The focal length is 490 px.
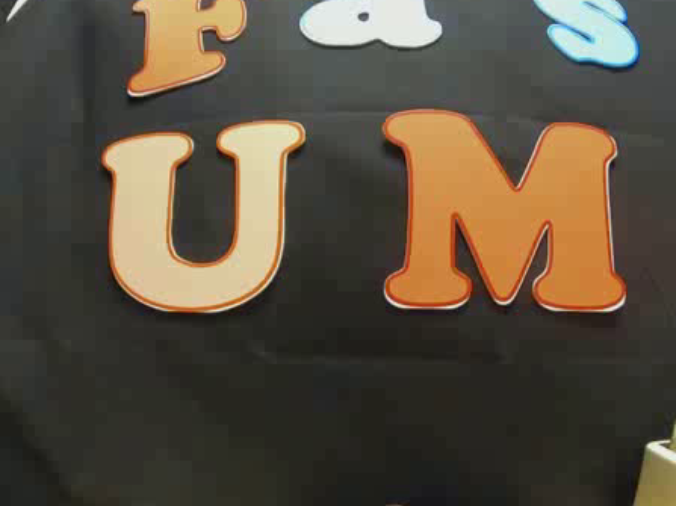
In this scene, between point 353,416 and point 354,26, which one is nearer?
point 353,416

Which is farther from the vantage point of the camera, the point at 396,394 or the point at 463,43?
the point at 463,43

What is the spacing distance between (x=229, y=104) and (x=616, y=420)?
827 millimetres

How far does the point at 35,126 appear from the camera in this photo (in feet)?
2.427

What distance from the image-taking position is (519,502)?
0.609 metres

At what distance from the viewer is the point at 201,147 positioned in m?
0.736

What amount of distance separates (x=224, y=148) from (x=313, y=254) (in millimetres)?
238

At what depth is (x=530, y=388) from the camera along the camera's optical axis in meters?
0.630

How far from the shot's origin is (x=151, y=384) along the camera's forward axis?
0.655 metres

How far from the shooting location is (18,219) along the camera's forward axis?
2.263ft

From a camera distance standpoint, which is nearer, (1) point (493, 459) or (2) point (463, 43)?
(1) point (493, 459)

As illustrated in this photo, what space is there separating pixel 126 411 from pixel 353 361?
1.173 feet

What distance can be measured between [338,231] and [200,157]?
0.259 metres

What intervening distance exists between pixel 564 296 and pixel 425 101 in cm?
39.3

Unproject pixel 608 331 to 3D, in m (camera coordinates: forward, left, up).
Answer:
(0.626, -0.403, -0.115)

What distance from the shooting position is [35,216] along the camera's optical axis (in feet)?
2.316

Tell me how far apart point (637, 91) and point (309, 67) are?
591mm

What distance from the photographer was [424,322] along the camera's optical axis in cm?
65.7

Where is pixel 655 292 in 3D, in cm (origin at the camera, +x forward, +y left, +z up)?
(63.1, -49.4, -4.9)

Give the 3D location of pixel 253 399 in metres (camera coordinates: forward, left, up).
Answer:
(0.648, 0.117, -0.236)

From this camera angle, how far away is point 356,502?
620 mm
